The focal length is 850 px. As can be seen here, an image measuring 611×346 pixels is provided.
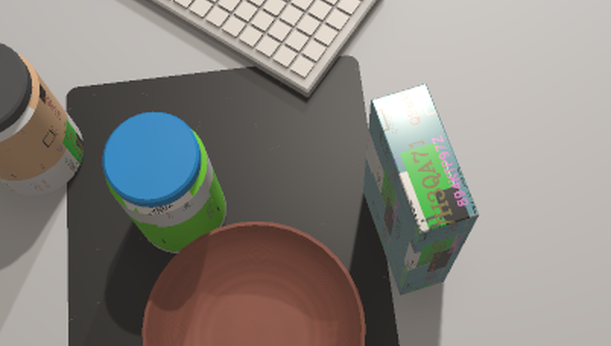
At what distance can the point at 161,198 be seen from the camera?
59.5cm

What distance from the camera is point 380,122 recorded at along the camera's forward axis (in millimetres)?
552

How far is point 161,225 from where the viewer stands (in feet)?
2.090

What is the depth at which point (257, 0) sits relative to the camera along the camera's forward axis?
785mm

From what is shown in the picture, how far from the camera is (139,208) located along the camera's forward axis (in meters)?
0.611

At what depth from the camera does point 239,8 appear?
0.783m

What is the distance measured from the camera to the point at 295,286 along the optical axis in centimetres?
70.2

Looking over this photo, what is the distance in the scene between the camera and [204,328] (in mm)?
695
